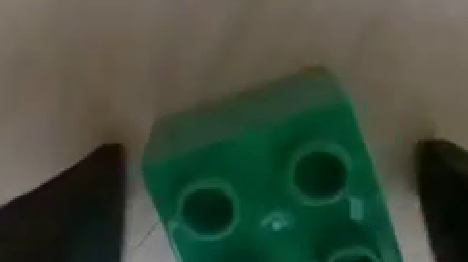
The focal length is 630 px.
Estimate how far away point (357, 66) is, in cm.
8.4
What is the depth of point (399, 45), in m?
0.08
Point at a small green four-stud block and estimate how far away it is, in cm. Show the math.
Pixel: (272, 232)
Edges: (169, 240), (374, 172)
Size in pixels = √((374 − 169)² + (240 − 172)²) = 216 px
True size ≈ 2.6 cm
Distance from the camera = focal length × true size ÷ size in pixels = 630 × 2.6 ÷ 216 = 7.6 cm
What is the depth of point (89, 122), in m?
0.09
